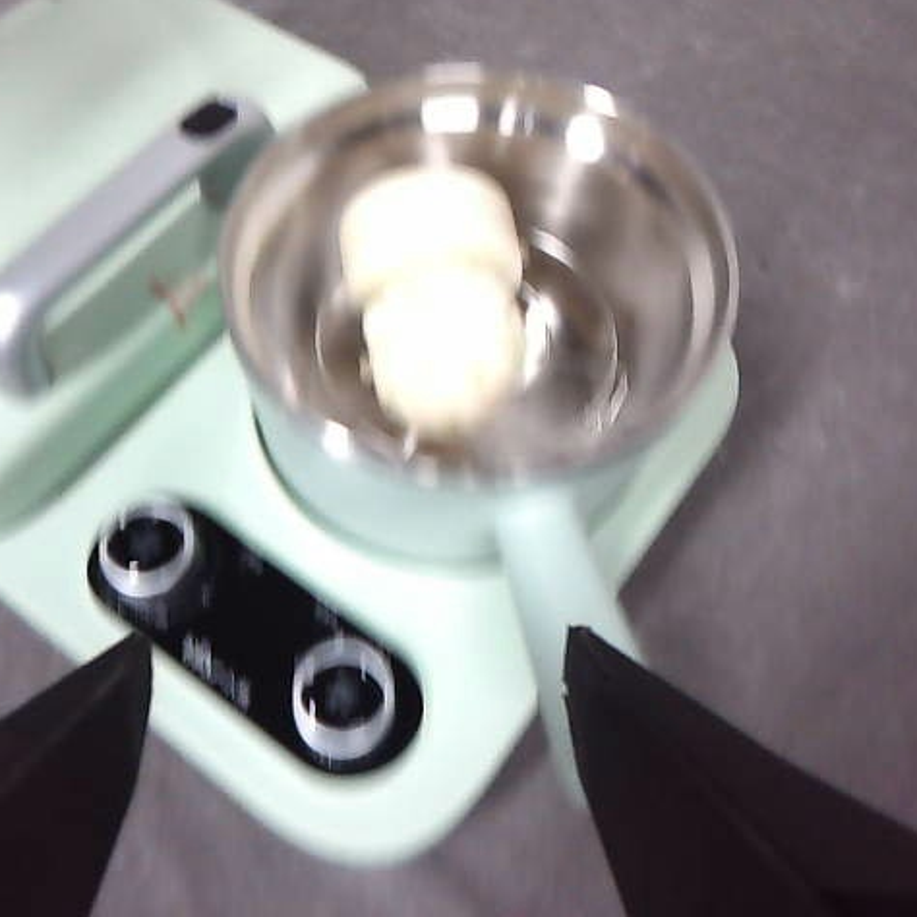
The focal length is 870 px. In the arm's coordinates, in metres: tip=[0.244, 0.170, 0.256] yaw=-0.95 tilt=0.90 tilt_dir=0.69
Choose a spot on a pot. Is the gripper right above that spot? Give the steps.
Pot: pixel (302, 442)
Spot straight below the gripper: (397, 825)
Gap right in the picture ≈ -0.024 m
Gap up in the picture ≈ 0.095 m
Picture right, in the arm's axes = (cos(yaw), sin(yaw)) = (cos(-0.95), sin(-0.95)) = (0.582, -0.813)
Picture up, in the arm's axes = (-sin(yaw), cos(yaw)) = (0.813, 0.582)
Move = gap right × picture right + gap up × picture up = -0.024 × (0.582, -0.813) + 0.095 × (0.813, 0.582) = (0.063, 0.075) m
New position = tip + move = (0.244, 0.170) + (0.063, 0.075) = (0.307, 0.245) m
Distance to move = √(0.063² + 0.075²) = 0.098 m
Lined up (within 0.02 m)? 0.098 ≥ 0.02, so no
